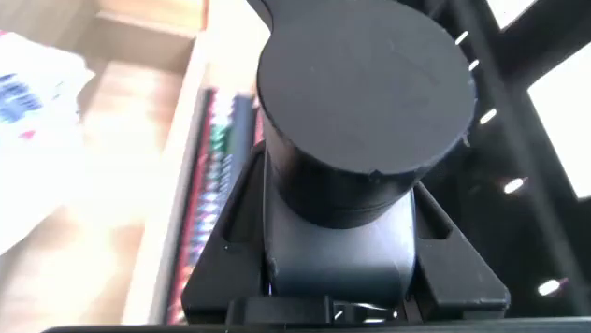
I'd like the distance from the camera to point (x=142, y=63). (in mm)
Roughly 805 millimeters from the viewpoint.
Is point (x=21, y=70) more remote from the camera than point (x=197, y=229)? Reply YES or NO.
NO
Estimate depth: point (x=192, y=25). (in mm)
Around 731 millimeters.
